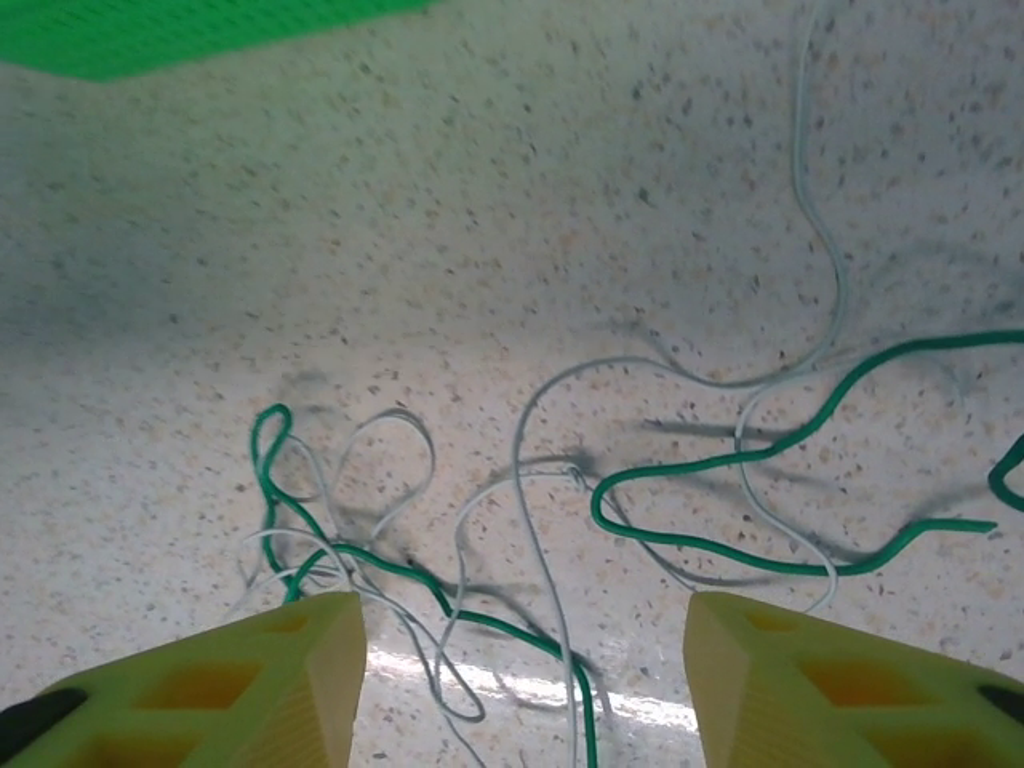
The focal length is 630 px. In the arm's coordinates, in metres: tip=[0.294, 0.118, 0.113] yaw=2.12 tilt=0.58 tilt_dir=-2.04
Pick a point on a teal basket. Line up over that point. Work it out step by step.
Teal basket: pixel (76, 39)
Where the gripper would land: (631, 511)
Error right in the image ≈ -0.166 m
Error up in the image ≈ 0.152 m
Image right, in the arm's axes = (cos(yaw), sin(yaw)) = (cos(2.12), sin(2.12)) = (-0.522, 0.853)
Image up, in the arm's axes = (-sin(yaw), cos(yaw)) = (-0.853, -0.522)
Move = error right × image right + error up × image up = -0.166 × (-0.522, 0.853) + 0.152 × (-0.853, -0.522) = (-0.043, -0.221) m
Goal = tip + move = (0.294, 0.118) + (-0.043, -0.221) = (0.251, -0.103) m
Distance to move = √((-0.043)² + (-0.221)²) = 0.225 m
Lined up to begin with (within 0.02 m)? 0.225 ≥ 0.02, so no
